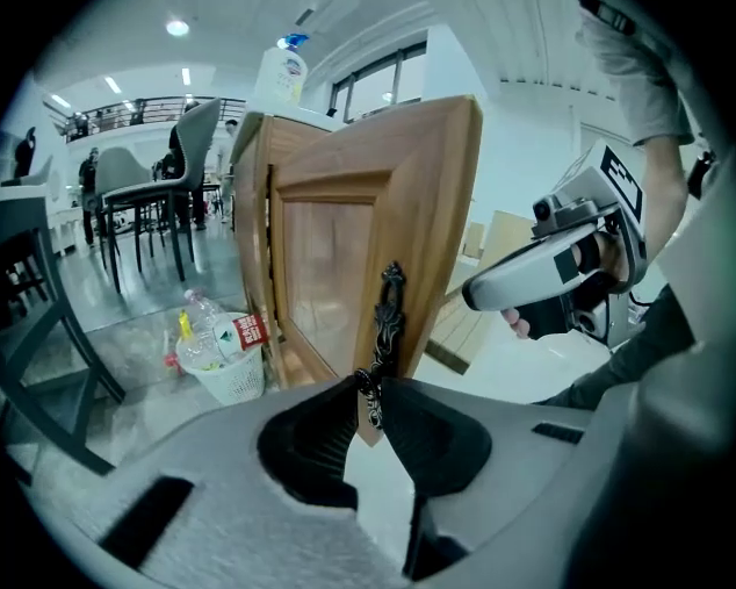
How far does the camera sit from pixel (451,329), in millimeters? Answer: 973 millimeters
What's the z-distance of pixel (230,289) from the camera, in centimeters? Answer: 62.5 centimeters
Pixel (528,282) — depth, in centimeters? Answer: 8.8 centimeters
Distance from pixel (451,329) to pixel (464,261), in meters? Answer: 1.736 meters
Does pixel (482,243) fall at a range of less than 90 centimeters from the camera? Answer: No
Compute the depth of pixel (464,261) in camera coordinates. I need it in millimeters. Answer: 2301 millimeters
